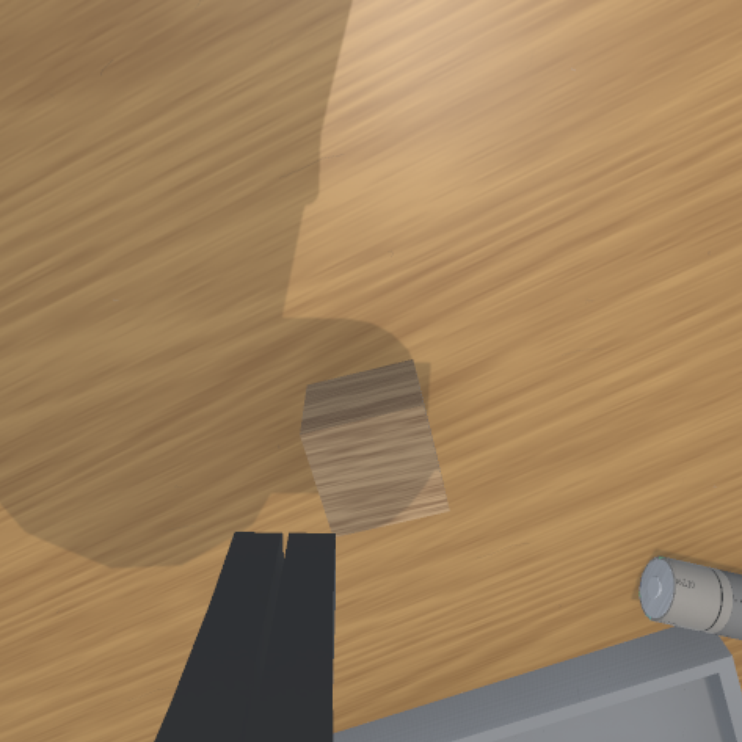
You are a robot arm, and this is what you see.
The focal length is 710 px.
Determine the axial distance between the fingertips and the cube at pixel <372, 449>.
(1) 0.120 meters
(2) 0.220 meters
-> 1
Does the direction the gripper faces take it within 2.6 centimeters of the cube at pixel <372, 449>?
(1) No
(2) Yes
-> 1
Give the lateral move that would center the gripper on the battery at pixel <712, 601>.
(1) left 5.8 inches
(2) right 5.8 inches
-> 2
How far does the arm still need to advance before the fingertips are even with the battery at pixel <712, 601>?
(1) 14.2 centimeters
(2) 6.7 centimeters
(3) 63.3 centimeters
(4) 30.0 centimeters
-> 1
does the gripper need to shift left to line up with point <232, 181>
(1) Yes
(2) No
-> 1
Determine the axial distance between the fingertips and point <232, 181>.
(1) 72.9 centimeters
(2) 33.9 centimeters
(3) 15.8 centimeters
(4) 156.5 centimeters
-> 3
